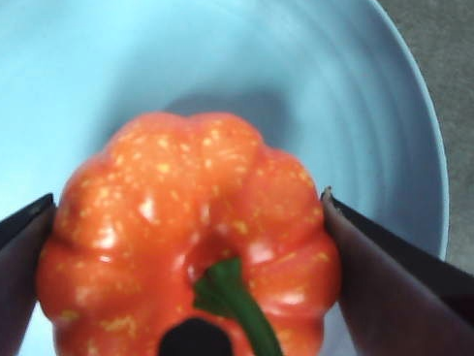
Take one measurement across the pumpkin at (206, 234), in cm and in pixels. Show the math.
True size ~ 6.8 cm
Endpoints: (51, 234), (326, 234)
Size in pixels = 326 - 51 = 275 px
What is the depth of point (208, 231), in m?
0.100
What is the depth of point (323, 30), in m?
0.148
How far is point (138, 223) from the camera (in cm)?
9.7
